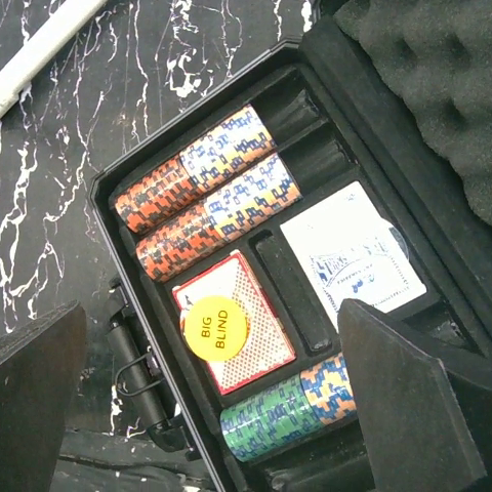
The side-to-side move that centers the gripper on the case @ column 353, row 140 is 97 millimetres right.
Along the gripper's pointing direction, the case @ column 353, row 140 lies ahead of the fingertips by 173 millimetres.
